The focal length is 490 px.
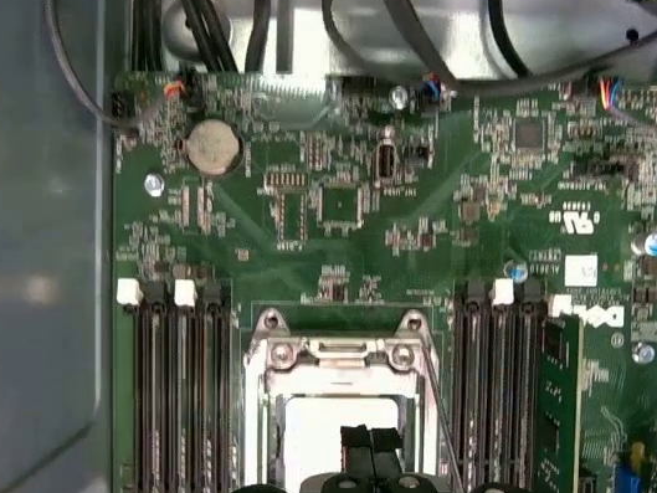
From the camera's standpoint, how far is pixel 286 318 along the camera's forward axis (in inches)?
7.59

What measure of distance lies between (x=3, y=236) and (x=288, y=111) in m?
0.106

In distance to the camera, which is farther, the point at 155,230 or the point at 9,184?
the point at 155,230

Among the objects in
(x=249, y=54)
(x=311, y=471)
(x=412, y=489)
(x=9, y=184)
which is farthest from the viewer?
(x=249, y=54)

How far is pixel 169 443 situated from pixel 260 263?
7.9 centimetres

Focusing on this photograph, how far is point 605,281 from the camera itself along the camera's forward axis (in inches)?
7.55

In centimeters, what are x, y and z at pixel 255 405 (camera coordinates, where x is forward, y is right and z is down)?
(19.1, -2.9, 6.2)

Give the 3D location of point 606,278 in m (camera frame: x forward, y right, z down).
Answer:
(0.192, 0.111, 0.013)

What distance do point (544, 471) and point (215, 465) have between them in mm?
127

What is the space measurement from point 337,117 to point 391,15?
5.7 cm

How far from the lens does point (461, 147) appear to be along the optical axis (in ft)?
0.630

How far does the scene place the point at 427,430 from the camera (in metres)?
0.191

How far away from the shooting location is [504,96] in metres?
0.192

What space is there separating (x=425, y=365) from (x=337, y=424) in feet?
0.134

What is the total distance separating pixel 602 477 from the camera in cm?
19.3

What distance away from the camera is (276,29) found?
8.15 inches

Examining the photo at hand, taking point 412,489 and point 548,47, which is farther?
point 548,47

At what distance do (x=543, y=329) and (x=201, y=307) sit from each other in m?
0.130

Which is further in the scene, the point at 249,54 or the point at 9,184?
the point at 249,54

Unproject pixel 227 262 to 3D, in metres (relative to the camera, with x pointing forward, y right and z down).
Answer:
(0.193, -0.039, 0.006)

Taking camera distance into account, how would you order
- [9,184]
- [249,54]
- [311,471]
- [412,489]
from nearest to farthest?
[412,489] → [9,184] → [311,471] → [249,54]

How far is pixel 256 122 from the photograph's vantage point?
19.3 cm

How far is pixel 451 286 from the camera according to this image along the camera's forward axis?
0.630 feet
